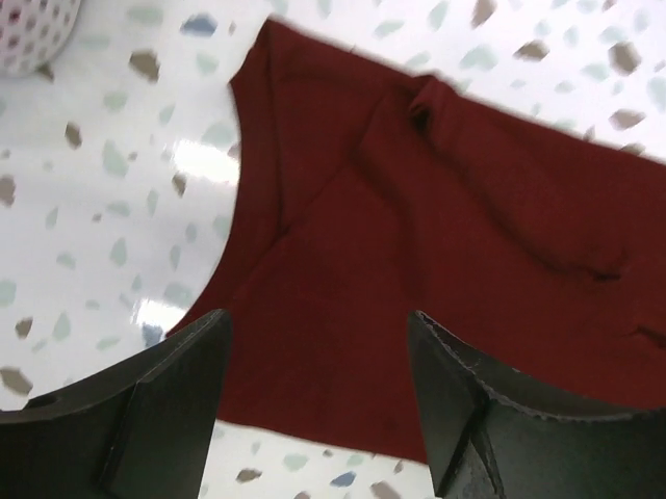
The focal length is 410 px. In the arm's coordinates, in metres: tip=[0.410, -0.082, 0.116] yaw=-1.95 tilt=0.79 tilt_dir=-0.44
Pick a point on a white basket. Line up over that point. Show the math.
White basket: at (35, 26)
Spot straight below the gripper: (313, 285)
Offset right in the image ≈ -0.137 m
Offset up in the image ≈ 0.132 m
Image right, in the arm's axes = (cos(yaw), sin(yaw)) = (cos(-1.95), sin(-1.95)) = (-0.370, -0.929)
Image up, in the arm's axes = (-sin(yaw), cos(yaw)) = (0.929, -0.370)
Move = offset right * image right + offset up * image up = -0.137 * (-0.370, -0.929) + 0.132 * (0.929, -0.370) = (0.173, 0.078) m
Goal = tip + move = (0.410, -0.082) + (0.173, 0.078) = (0.583, -0.004) m
Distance to move = sqrt(0.173^2 + 0.078^2) = 0.190 m
Lined up to begin with (within 0.02 m)? 0.190 >= 0.02, so no
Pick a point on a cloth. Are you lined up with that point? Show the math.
Cloth: at (396, 197)
Spot straight below the gripper: (313, 285)
Offset right in the image ≈ 0.050 m
Offset up in the image ≈ 0.053 m
Image right, in the arm's axes = (cos(yaw), sin(yaw)) = (cos(-1.95), sin(-1.95)) = (-0.370, -0.929)
Image up, in the arm's axes = (-sin(yaw), cos(yaw)) = (0.929, -0.370)
Move = offset right * image right + offset up * image up = 0.050 * (-0.370, -0.929) + 0.053 * (0.929, -0.370) = (0.031, -0.066) m
Goal = tip + move = (0.410, -0.082) + (0.031, -0.066) = (0.441, -0.148) m
Distance to move = sqrt(0.031^2 + (-0.066)^2) = 0.073 m
Lined up (within 0.02 m)? 0.073 >= 0.02, so no
